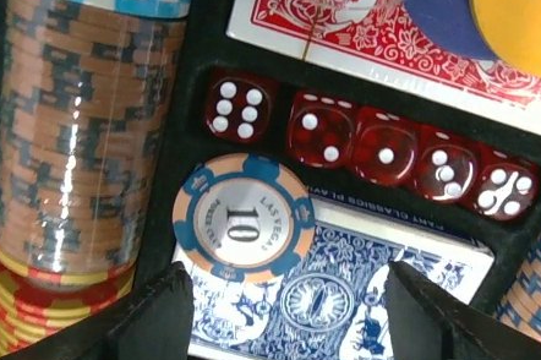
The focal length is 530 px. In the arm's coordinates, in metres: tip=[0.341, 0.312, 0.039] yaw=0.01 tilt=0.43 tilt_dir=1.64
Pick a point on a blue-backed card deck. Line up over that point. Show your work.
Blue-backed card deck: at (295, 327)
Going straight down, the gripper lands at: (289, 262)
Gap right in the picture ≈ 0.002 m
Gap up in the picture ≈ -0.026 m
Picture right, in the arm's axes = (cos(yaw), sin(yaw)) = (cos(0.01), sin(0.01)) = (1.000, 0.010)
Picture up, in the arm's axes = (-sin(yaw), cos(yaw)) = (-0.010, 1.000)
Move = gap right × picture right + gap up × picture up = 0.002 × (1.000, 0.010) + (-0.026) × (-0.010, 1.000) = (0.002, -0.026) m
New position = tip + move = (0.341, 0.312) + (0.002, -0.026) = (0.343, 0.286) m
Distance to move = √(0.002² + (-0.026)²) = 0.026 m
Lined up before moving (within 0.02 m)? 0.026 ≥ 0.02, so no
